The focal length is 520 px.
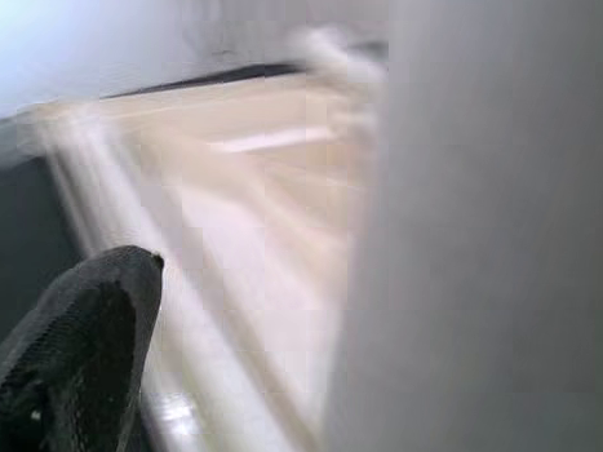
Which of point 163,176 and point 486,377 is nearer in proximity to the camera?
point 486,377

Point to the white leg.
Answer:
[499, 221]

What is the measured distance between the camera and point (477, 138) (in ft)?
0.324

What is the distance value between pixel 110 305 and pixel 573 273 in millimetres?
78

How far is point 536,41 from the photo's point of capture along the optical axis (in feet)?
0.287

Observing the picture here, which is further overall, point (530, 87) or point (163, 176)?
point (163, 176)

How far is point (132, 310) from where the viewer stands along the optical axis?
0.083m

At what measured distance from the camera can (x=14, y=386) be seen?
61 mm

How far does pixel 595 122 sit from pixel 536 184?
0.044 feet

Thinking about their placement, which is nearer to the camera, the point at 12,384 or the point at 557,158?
the point at 12,384

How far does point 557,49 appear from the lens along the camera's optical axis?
86mm

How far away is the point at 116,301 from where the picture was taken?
0.079 m

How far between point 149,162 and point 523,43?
0.976ft

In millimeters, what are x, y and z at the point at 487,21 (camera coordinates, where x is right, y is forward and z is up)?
(33, 93, 36)

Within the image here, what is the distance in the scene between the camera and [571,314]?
0.097m

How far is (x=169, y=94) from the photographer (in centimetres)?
41.5

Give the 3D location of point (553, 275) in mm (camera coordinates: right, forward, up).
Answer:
(44, 96, -9)

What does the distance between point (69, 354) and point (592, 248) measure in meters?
0.084
